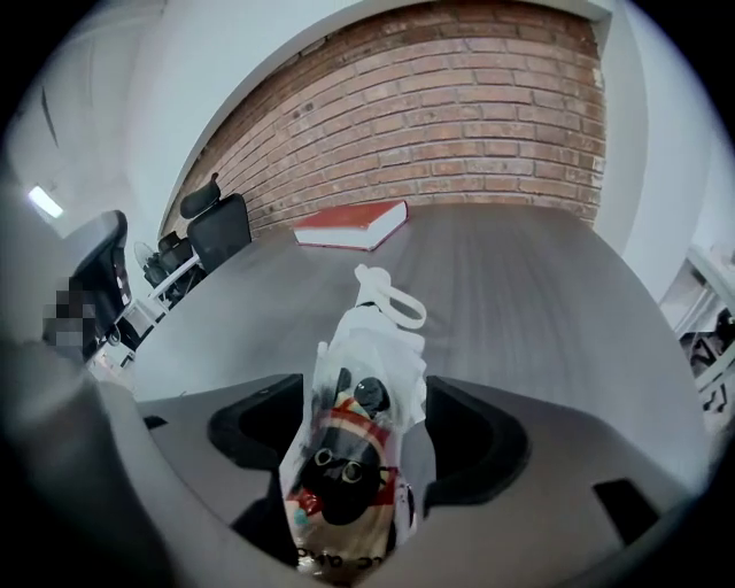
I'd like the distance from the camera to the spot at pixel 411,309. Answer in inches. about 7.9 inches
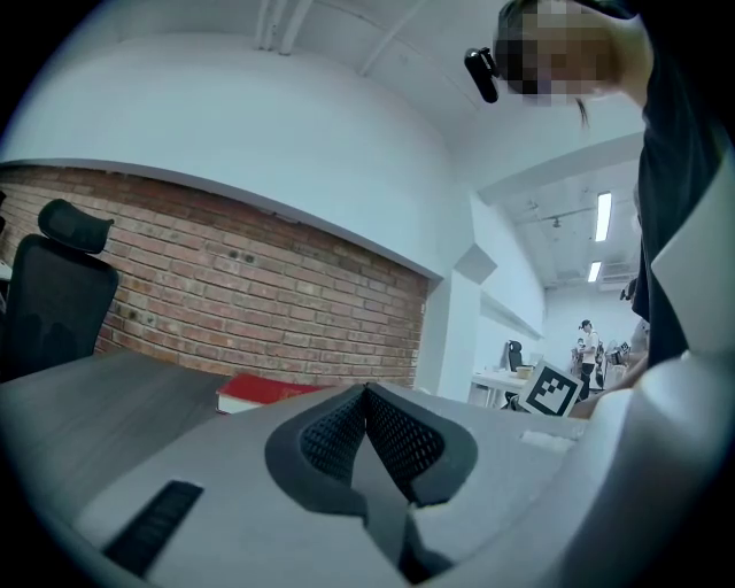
I'd like the distance from the camera to the red book seen at 270,392. Answer in inches. about 15.9 inches
